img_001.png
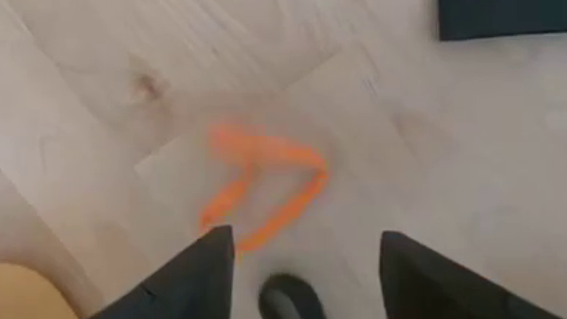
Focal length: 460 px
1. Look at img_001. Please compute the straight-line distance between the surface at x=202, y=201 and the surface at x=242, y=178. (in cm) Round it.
2 cm.
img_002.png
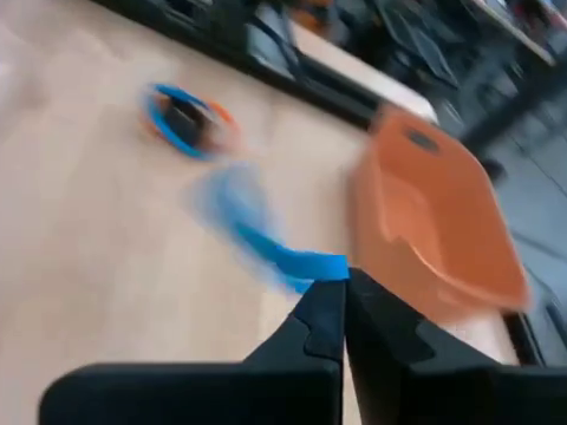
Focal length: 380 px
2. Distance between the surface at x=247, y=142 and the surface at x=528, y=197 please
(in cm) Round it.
349 cm.
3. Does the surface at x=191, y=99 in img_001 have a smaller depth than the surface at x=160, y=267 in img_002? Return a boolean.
True
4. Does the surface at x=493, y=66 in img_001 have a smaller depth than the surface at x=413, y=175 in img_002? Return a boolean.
True
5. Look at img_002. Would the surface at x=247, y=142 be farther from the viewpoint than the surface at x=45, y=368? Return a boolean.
True
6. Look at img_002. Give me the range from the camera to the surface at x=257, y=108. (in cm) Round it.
41 cm.
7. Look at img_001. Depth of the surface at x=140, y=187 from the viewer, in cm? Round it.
19 cm.
